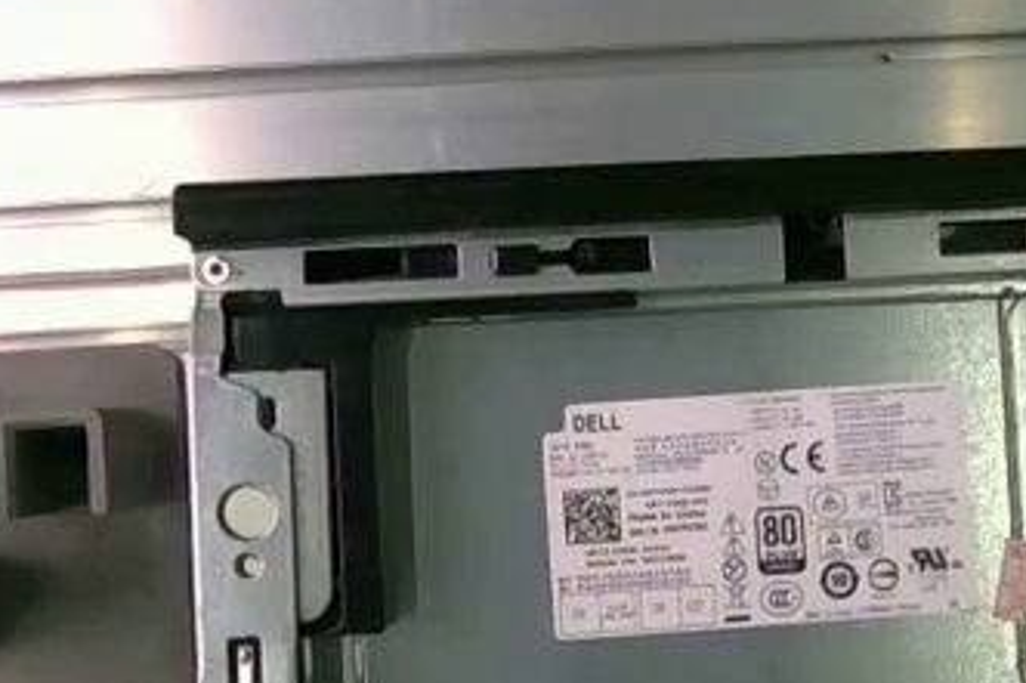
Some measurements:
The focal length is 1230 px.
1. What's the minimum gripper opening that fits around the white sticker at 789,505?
Something like 4.2 centimetres.
